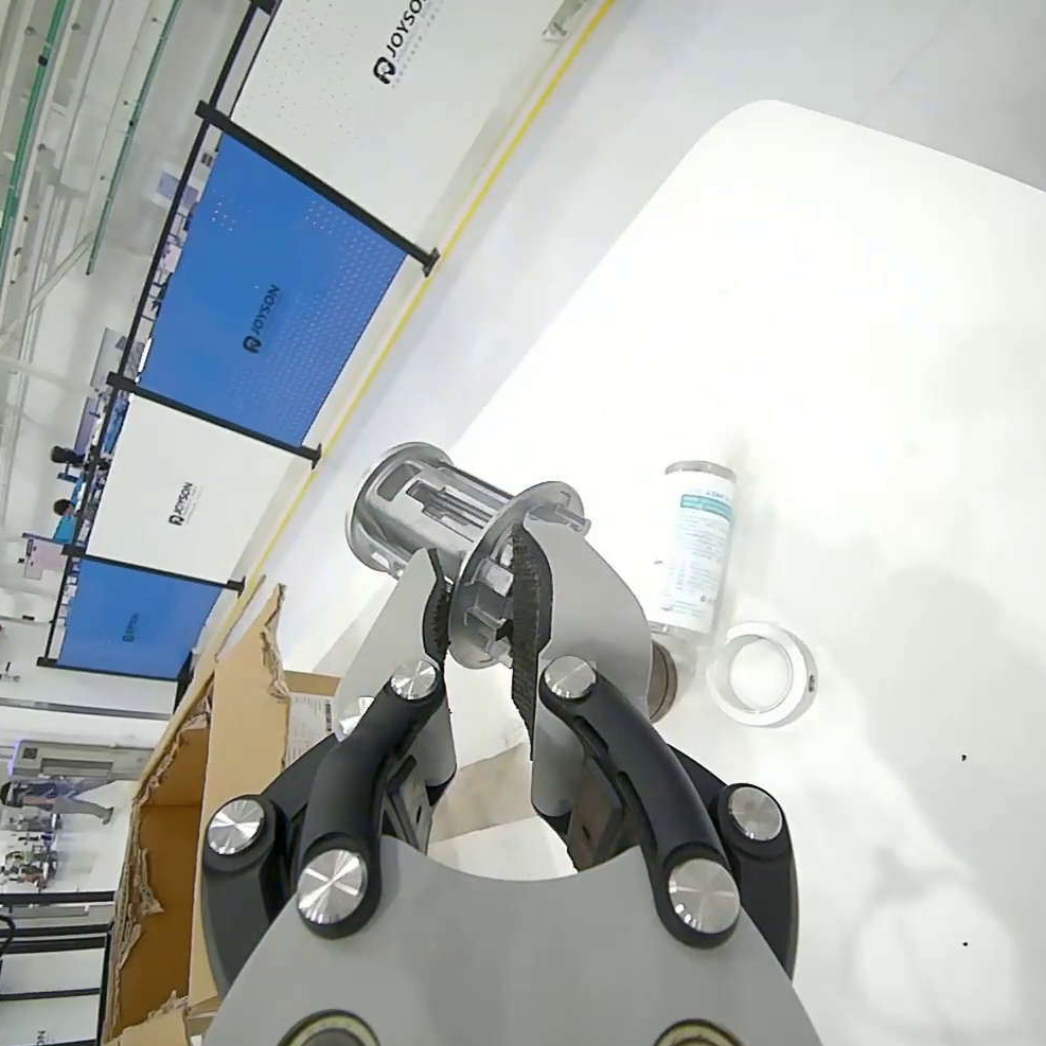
Query: how big is the small labelled bottle at <697, 547> lengthwise
Report lengths in mm.
Result: 91 millimeters
Query: 18 millimeters wide hole, the small labelled bottle at <697, 547> pass or not
Answer yes or no.
Result: no
Query: Which is closer: the small labelled bottle at <697, 547>, the silver metal spool at <410, 508>?
Result: the silver metal spool
